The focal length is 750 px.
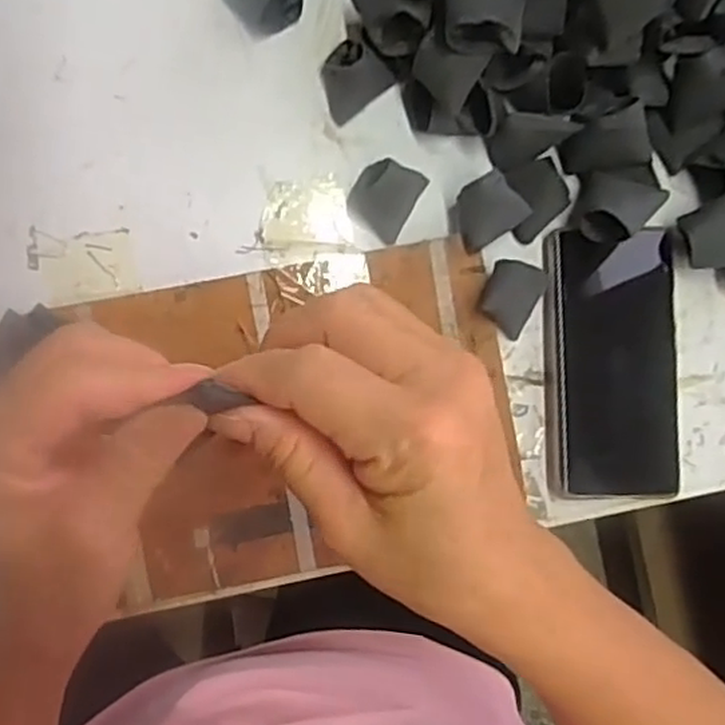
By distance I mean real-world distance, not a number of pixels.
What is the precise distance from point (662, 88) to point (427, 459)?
37.1cm

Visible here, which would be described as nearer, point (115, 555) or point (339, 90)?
point (115, 555)

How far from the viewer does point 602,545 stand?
1.271 meters

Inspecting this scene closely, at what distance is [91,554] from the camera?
0.672 feet

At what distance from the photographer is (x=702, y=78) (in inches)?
18.36

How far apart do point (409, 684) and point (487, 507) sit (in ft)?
0.922

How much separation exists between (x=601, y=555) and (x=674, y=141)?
2.945 ft

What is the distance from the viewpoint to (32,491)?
198 mm

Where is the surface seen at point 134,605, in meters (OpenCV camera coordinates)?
(-0.133, 0.141, 0.413)

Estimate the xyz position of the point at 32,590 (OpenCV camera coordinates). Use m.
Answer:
(-0.095, 0.066, 0.202)

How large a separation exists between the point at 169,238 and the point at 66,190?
67mm

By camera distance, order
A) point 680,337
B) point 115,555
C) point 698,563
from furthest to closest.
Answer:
point 698,563, point 680,337, point 115,555

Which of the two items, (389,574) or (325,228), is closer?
(389,574)

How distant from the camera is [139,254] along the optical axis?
1.463 ft

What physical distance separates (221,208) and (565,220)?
8.19 inches

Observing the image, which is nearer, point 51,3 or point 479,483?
point 479,483

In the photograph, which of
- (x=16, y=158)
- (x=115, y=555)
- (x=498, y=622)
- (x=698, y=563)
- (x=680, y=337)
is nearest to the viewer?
(x=115, y=555)

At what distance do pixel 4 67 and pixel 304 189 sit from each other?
190mm

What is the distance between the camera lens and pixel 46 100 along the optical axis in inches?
17.53

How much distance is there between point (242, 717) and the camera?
1.174 feet

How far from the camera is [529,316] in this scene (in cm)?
47.4

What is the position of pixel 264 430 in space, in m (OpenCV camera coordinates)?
(-0.030, 0.021, 0.225)

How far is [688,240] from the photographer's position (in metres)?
0.479
